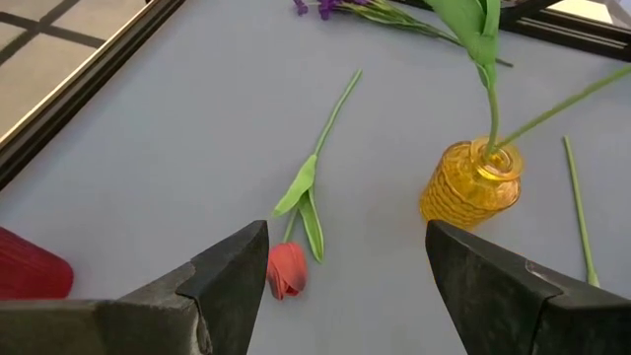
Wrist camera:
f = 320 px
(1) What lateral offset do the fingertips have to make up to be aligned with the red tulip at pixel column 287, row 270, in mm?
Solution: Best guess: 37 millimetres to the left.
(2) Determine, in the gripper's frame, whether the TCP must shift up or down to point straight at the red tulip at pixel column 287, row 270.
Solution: You'd move down.
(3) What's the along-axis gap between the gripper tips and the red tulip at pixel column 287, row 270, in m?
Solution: The red tulip at pixel column 287, row 270: 0.129 metres.
